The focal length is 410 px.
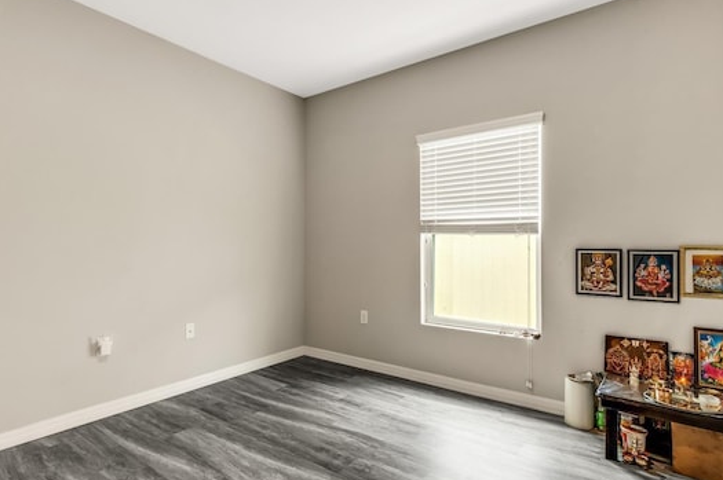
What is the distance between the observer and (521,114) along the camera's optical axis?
122 inches

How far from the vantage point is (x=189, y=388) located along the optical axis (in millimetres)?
3325

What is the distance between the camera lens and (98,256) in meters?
2.80

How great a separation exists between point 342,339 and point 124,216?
7.45ft

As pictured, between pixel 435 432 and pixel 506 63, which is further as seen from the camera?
pixel 506 63

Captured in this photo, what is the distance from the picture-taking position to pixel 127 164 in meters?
2.97

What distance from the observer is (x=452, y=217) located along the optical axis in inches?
137

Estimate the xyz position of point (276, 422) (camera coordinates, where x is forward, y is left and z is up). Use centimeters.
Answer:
(274, 58, -123)

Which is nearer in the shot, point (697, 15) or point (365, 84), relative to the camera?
point (697, 15)

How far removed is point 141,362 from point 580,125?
358 cm

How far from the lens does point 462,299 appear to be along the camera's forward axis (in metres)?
3.47

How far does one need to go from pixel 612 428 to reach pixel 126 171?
11.6ft

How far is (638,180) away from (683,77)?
0.64 m

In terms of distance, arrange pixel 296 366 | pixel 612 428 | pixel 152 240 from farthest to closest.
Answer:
pixel 296 366 → pixel 152 240 → pixel 612 428

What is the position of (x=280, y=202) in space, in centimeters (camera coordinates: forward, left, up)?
(422, 84, 38)

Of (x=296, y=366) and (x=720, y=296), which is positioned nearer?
(x=720, y=296)

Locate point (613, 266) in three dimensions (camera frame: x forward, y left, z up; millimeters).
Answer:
(2762, -1643, -172)

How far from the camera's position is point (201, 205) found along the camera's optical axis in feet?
11.4

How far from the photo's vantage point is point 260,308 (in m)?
4.00

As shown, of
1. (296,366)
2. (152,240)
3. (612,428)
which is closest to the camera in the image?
(612,428)

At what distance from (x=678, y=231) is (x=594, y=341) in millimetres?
857

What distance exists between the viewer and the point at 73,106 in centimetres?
268

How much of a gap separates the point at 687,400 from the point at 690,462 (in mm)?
302
